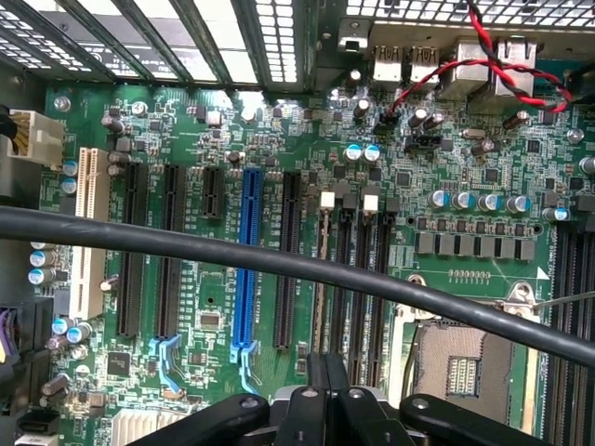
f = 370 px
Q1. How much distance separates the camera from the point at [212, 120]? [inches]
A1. 7.7 inches

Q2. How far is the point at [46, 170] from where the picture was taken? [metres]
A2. 0.196 metres

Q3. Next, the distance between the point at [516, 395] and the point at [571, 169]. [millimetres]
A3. 122 millimetres

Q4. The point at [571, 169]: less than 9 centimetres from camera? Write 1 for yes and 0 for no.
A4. 0

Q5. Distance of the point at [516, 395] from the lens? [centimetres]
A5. 19.1 centimetres

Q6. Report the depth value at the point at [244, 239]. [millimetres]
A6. 185 millimetres

